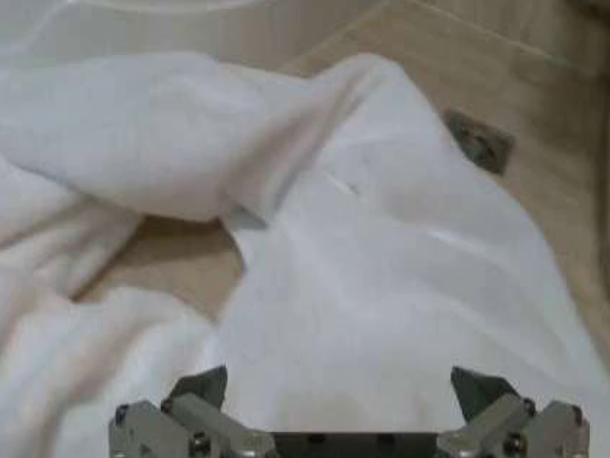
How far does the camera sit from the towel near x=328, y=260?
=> about 35.1 cm
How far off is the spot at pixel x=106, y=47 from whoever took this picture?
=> about 50.0 cm
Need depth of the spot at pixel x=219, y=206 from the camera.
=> about 40.1 cm
